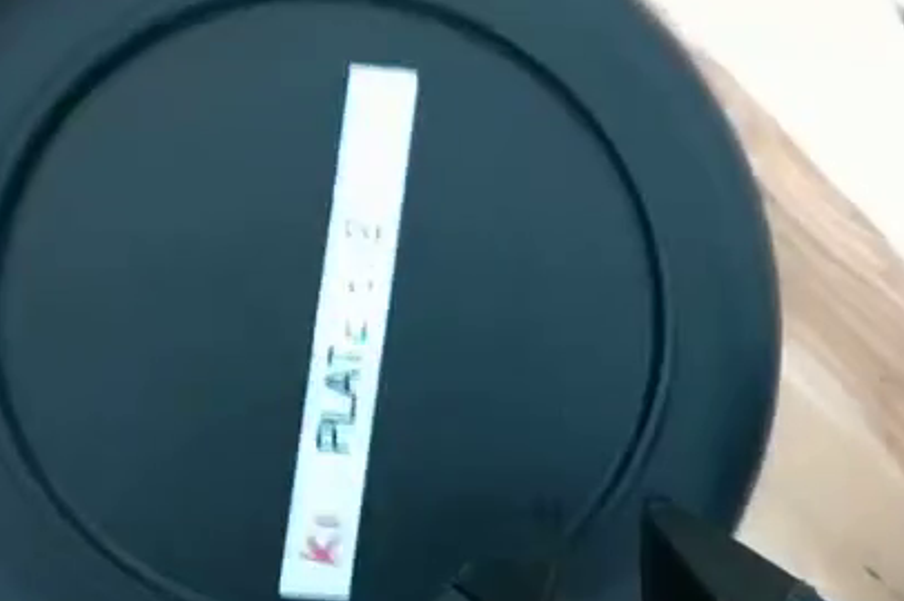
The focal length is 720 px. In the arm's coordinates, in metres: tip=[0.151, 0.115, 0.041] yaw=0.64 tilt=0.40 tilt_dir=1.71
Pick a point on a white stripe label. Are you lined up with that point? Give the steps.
White stripe label: at (379, 114)
Spot straight below the gripper: (555, 484)
Gap right in the picture ≈ -0.034 m
Gap up in the picture ≈ 0.070 m
Picture right, in the arm's axes = (cos(yaw), sin(yaw)) = (cos(0.64), sin(0.64)) = (0.802, 0.597)
Picture up, in the arm's axes = (-sin(yaw), cos(yaw)) = (-0.597, 0.802)
Move = gap right × picture right + gap up × picture up = -0.034 × (0.802, 0.597) + 0.070 × (-0.597, 0.802) = (-0.069, 0.036) m
Target = tip + move = (0.151, 0.115) + (-0.069, 0.036) = (0.082, 0.151) m
Length of the move = √((-0.069)² + 0.036²) = 0.078 m
Lined up (within 0.02 m)? 0.078 ≥ 0.02, so no
